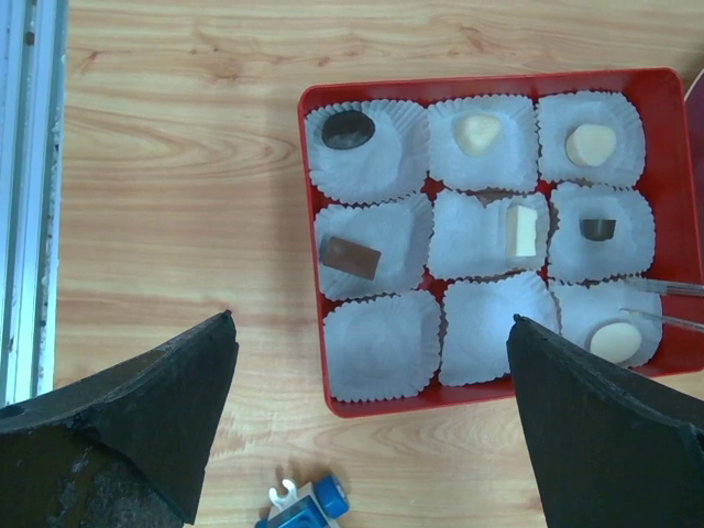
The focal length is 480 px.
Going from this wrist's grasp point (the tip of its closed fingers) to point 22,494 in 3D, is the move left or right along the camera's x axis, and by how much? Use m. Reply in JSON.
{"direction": "left", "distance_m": 0.047}

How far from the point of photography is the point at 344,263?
0.326 meters

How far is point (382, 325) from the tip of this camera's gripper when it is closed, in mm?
169

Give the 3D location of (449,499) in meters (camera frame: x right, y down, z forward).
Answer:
(0.071, 0.172, 0.340)

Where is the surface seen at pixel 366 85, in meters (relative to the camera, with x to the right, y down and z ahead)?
(0.010, -0.112, 0.297)

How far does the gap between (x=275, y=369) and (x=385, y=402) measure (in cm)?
8.1

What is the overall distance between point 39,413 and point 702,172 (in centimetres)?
43.5

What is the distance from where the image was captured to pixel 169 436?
0.103 m

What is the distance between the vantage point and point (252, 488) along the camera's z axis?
334 millimetres

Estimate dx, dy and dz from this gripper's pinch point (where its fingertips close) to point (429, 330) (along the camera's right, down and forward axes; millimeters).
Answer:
(46, 26, 169)

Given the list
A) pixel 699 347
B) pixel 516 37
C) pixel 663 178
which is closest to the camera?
pixel 699 347

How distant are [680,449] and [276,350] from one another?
11.56 inches

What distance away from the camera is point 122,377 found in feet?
0.308

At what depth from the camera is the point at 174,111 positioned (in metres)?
0.340

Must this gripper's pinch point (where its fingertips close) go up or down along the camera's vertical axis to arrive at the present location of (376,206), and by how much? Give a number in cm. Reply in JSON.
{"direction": "up", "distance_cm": 5.8}

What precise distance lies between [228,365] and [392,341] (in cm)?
18.5

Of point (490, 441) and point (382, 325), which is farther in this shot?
point (490, 441)

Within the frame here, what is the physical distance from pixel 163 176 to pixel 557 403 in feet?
1.007

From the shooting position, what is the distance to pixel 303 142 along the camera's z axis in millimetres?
288

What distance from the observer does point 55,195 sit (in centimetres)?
34.3

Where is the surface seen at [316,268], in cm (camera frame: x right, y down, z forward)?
(-2.1, 0.3, 29.1)

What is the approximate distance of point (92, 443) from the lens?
0.245ft

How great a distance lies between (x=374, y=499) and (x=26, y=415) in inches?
12.15

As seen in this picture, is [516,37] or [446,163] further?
[516,37]

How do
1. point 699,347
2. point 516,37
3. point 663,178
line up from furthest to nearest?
point 516,37 > point 663,178 > point 699,347

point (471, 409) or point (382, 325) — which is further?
point (471, 409)

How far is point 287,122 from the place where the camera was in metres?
0.344
